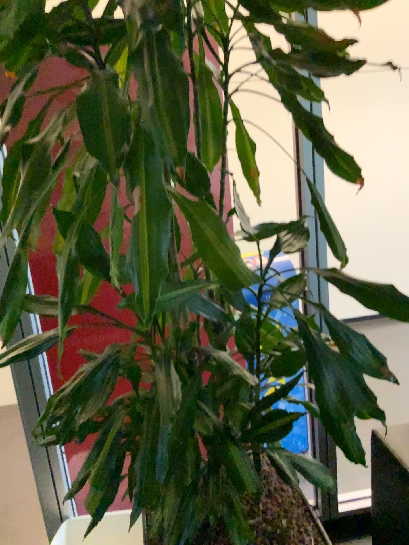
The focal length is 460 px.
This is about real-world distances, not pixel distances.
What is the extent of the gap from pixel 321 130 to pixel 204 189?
1.21 feet

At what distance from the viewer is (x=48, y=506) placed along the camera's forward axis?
187cm

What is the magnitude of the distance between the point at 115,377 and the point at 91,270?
328 millimetres

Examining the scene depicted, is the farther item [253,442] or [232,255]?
[253,442]

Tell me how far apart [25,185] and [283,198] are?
340 centimetres

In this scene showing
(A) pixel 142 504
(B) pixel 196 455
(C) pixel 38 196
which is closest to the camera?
(C) pixel 38 196

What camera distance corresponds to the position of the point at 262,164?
3850mm

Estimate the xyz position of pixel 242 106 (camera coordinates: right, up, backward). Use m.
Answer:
(0.30, 1.23, -3.51)

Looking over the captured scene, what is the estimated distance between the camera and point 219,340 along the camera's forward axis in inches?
42.2

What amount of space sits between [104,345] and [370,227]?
10.9ft

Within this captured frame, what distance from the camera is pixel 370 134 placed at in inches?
153

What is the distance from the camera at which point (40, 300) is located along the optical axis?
82 centimetres

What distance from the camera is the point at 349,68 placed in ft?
2.13

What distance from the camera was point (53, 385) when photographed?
1.55 m

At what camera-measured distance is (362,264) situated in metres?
4.15

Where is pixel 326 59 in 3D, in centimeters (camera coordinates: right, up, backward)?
(18, 31, -68)

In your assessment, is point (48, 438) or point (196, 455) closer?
point (48, 438)

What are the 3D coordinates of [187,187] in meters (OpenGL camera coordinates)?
(-0.03, 0.14, -0.80)

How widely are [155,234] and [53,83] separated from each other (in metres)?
1.20

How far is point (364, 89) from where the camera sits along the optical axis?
12.4ft

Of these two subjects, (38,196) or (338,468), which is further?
(338,468)

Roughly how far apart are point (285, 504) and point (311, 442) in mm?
732

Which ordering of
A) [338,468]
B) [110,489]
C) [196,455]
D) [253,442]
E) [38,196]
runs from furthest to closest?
1. [338,468]
2. [253,442]
3. [196,455]
4. [110,489]
5. [38,196]
